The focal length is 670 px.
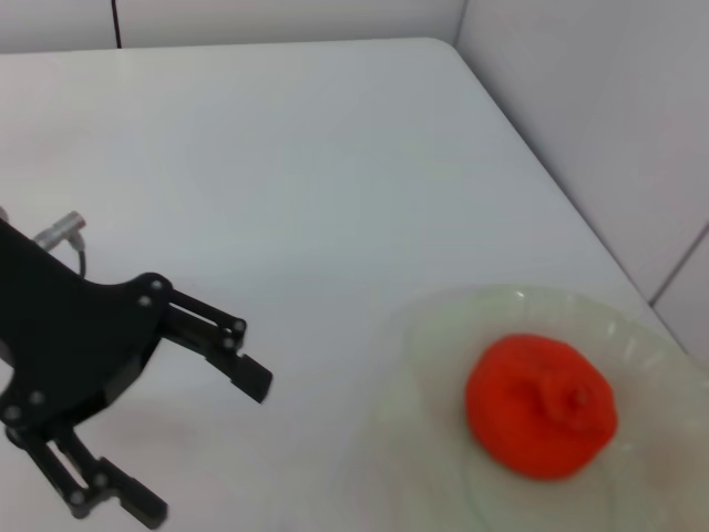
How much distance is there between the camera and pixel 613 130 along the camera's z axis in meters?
0.511

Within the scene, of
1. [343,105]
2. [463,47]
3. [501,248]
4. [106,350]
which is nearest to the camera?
[106,350]

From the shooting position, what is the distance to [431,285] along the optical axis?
477 millimetres

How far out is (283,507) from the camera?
359 mm

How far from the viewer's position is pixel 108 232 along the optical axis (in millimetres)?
466

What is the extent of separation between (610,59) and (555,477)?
1.010 feet

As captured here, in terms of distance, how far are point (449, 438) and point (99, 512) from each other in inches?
7.63

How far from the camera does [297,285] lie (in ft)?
1.505

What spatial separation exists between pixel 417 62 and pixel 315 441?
1.377 ft

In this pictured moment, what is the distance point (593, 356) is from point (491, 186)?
18.3cm

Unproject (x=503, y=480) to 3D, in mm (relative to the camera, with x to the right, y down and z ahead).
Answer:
(81, 122, 386)

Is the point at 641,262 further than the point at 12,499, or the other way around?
the point at 641,262

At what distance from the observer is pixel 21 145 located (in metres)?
0.507

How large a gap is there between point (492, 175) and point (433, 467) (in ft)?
0.902

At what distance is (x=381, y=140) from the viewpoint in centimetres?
57.8

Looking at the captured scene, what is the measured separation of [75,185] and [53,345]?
0.279m

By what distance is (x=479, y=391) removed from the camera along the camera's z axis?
15.05 inches

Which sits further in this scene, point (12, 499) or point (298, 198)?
point (298, 198)

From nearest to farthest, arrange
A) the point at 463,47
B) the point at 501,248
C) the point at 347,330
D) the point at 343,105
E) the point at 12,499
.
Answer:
the point at 12,499
the point at 347,330
the point at 501,248
the point at 343,105
the point at 463,47

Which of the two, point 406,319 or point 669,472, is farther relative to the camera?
point 406,319

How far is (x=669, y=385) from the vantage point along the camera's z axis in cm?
41.1

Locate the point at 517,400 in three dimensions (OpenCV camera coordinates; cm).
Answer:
(8.4, 7.2, 36.5)

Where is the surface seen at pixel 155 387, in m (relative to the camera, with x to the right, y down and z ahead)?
(-0.121, 0.070, 0.394)
